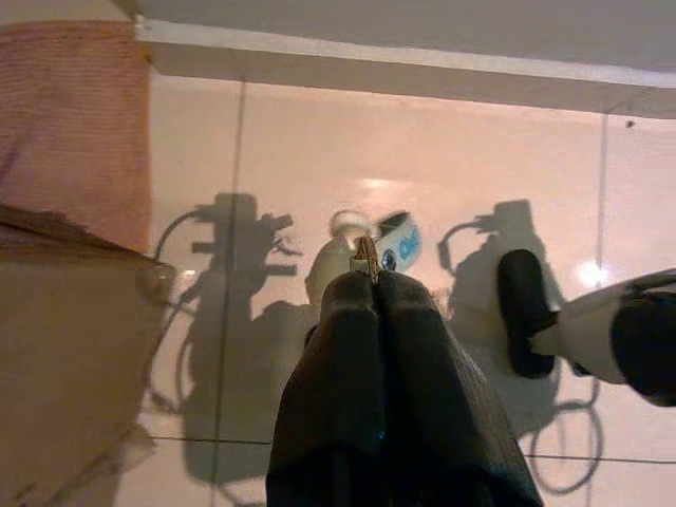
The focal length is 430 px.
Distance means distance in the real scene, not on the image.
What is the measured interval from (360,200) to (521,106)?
0.297 metres

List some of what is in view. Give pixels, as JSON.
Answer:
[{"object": "key", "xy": [364, 255]}]

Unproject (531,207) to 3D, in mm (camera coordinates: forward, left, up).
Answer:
(672, -301, 76)

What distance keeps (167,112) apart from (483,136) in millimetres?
487

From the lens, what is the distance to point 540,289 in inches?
25.19

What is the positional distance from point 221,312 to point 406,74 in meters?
0.439

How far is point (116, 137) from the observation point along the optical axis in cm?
63.4

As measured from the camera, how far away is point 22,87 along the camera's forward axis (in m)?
0.592

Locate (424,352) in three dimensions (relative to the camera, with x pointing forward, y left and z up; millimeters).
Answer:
(66, -13, -15)

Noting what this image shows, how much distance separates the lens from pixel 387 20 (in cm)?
50.5

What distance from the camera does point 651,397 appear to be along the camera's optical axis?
0.334 m

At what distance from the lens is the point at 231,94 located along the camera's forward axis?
0.647 m

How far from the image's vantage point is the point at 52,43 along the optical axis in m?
0.567

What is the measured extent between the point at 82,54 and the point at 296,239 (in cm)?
38.6

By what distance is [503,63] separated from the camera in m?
0.561
